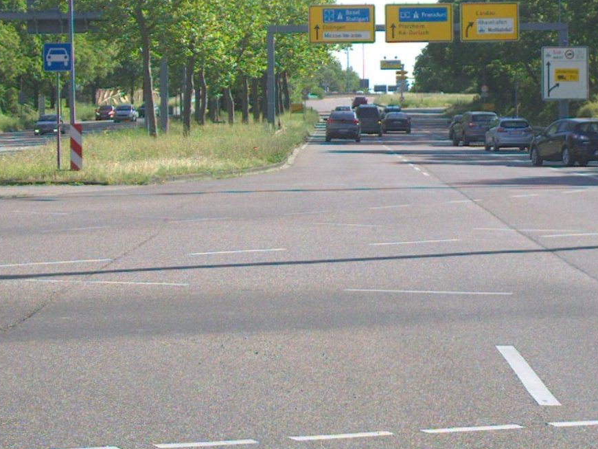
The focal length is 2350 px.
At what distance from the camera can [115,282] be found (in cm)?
2123

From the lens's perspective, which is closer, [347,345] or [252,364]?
[252,364]

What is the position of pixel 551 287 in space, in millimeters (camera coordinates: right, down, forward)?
(2212, 540, 20627)

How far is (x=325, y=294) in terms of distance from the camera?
1992 centimetres

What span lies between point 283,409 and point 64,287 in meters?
8.21

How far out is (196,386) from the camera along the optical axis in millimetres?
13379

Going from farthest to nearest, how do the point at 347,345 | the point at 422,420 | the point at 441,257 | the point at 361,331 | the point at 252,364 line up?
the point at 441,257 → the point at 361,331 → the point at 347,345 → the point at 252,364 → the point at 422,420

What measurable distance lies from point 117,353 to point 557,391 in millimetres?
3143

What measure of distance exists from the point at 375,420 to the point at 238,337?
420cm

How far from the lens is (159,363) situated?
14591 millimetres

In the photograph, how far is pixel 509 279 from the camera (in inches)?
857

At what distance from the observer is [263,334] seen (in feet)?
54.1

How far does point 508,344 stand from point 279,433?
169 inches

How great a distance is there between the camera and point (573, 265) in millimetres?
23741

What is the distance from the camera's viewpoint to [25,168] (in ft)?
163

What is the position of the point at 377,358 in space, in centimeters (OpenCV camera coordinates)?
(50, 85, 1506)

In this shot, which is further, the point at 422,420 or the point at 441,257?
the point at 441,257

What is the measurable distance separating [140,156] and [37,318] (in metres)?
37.9

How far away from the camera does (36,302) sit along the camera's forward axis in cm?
1895

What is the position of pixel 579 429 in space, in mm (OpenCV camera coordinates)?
(1406, 1015, 11815)

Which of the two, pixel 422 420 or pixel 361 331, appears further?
pixel 361 331

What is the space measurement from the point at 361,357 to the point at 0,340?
2.74 m

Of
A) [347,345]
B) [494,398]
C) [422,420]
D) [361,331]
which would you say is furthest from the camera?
[361,331]
